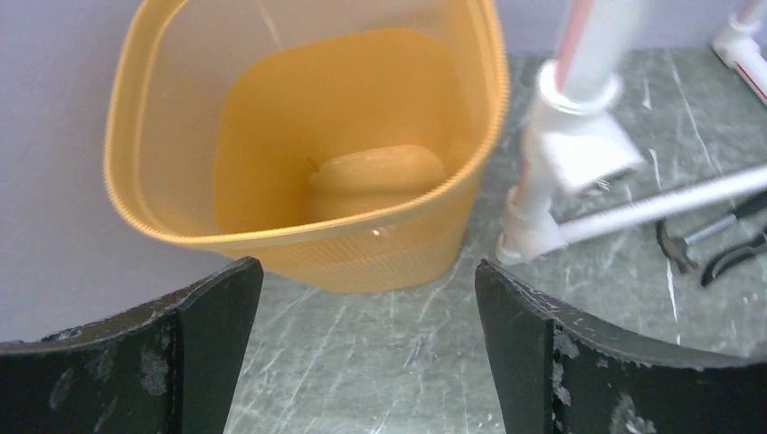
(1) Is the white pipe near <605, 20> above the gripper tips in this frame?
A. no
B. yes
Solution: B
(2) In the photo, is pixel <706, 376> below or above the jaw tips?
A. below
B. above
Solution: A
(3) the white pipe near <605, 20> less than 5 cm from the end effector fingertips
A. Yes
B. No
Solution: B
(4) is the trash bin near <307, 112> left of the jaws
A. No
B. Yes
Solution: B
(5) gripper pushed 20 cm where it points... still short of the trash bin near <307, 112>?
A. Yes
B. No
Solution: A
